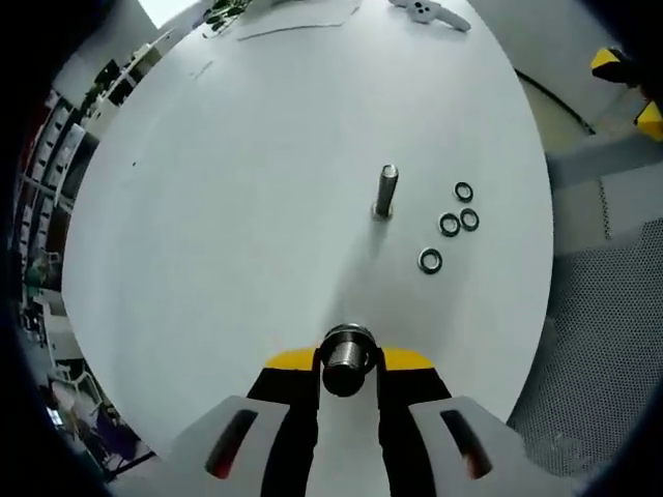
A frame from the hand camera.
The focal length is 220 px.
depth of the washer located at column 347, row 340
120 mm
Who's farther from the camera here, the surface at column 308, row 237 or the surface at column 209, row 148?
the surface at column 209, row 148
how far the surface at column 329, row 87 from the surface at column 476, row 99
174 mm
